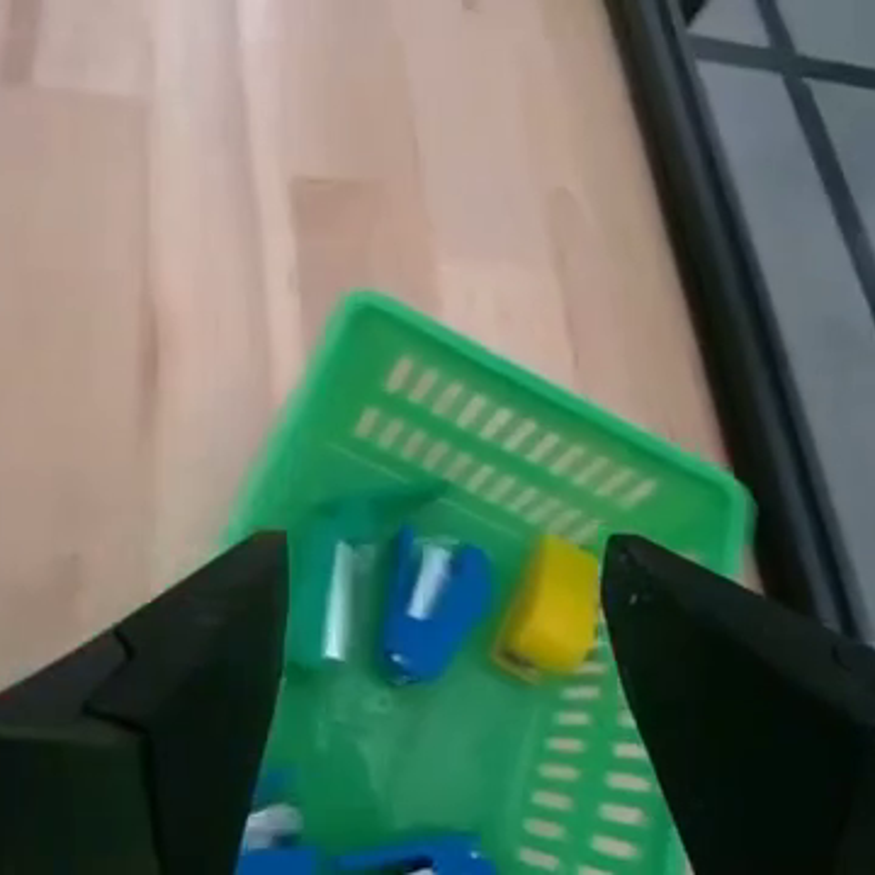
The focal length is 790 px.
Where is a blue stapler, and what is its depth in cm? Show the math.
Location: (441, 574)
Edges: (428, 678), (446, 543)
Size in the image = √((446 - 428)² + (678 - 543)²) = 136 px
True size ≈ 3.5 cm
Distance = focal length · true size / size in the image = 790 · 3.5 / 136 = 20.3 cm
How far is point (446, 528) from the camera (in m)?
0.229
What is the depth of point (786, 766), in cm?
6.7
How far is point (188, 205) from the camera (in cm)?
24.7
